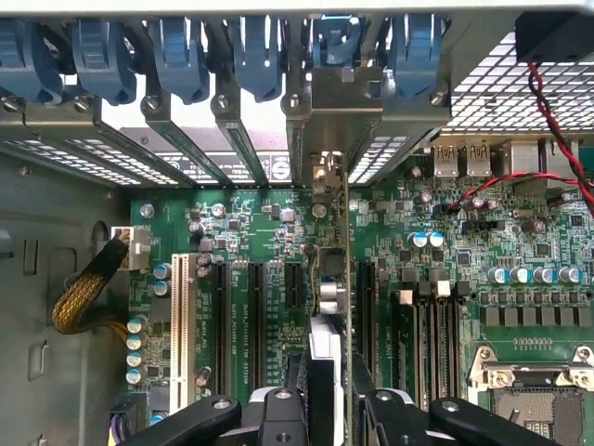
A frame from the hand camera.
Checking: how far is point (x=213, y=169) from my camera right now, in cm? About 17.5cm.
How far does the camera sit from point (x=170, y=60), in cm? About 9.0cm.
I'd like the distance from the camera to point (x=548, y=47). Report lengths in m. About 0.081m.
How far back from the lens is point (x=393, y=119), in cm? About 10.5cm.
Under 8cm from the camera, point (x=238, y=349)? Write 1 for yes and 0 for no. 0
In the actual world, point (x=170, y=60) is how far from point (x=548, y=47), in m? About 0.089m.
